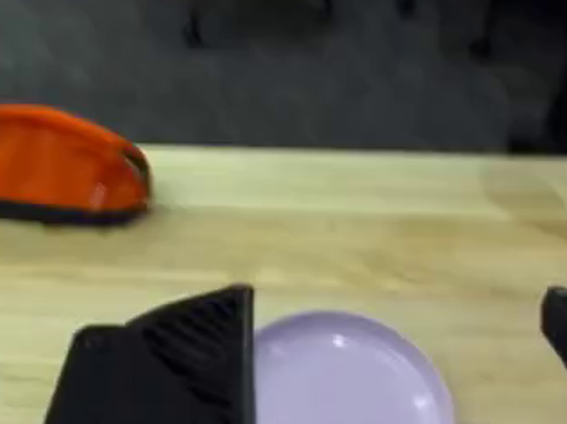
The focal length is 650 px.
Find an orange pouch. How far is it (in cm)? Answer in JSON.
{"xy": [16, 161], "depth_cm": 60.5}
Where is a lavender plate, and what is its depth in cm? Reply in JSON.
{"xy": [355, 399], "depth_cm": 49.9}
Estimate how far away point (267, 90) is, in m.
2.26
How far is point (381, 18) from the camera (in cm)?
254.5
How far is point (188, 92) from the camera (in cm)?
227.2
